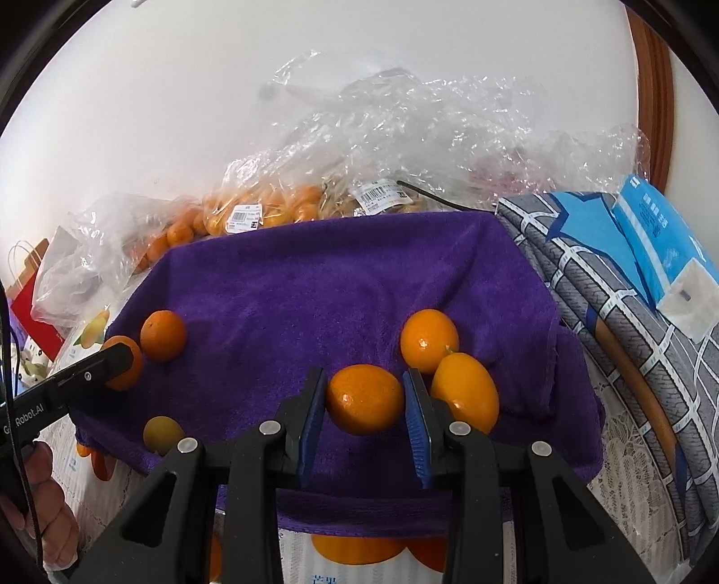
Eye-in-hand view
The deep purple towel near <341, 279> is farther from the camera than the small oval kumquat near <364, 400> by 0.115 metres.
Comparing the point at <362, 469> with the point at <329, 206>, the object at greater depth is the point at <329, 206>.
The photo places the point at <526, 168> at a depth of 0.254 metres.
